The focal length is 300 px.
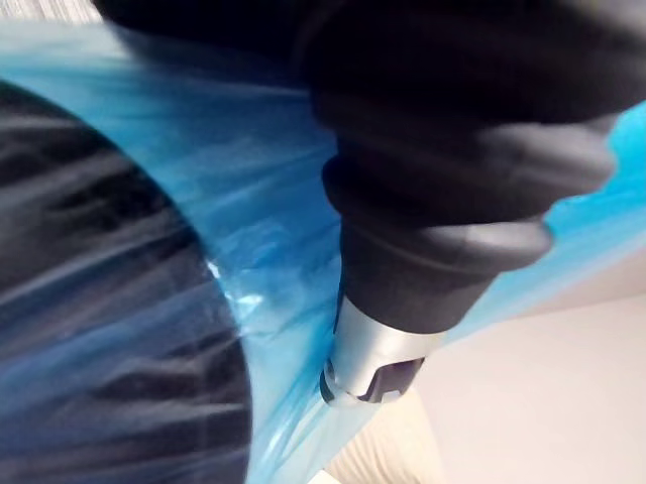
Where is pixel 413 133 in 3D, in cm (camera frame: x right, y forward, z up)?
(1.7, 6.4, 2.5)

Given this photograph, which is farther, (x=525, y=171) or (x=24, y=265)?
(x=24, y=265)

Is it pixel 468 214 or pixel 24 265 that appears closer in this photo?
pixel 468 214

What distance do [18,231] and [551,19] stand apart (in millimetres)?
170

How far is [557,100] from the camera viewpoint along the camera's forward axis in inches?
2.19

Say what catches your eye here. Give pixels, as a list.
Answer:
- bag [263,202]

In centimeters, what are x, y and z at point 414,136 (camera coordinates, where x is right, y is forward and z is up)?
(1.8, 6.4, 2.4)

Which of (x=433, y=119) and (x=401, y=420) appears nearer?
(x=433, y=119)

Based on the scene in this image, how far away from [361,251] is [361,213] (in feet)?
0.040

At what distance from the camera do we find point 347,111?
0.069 metres

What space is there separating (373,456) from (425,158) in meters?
0.881

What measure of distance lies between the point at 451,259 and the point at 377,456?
0.861m

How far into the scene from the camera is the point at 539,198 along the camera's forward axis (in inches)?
2.65

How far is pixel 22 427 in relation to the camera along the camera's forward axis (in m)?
0.120

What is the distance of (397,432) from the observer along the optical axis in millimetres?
815

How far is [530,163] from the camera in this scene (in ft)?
0.200

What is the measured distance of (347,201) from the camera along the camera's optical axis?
80 millimetres

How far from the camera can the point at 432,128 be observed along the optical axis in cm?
6.2
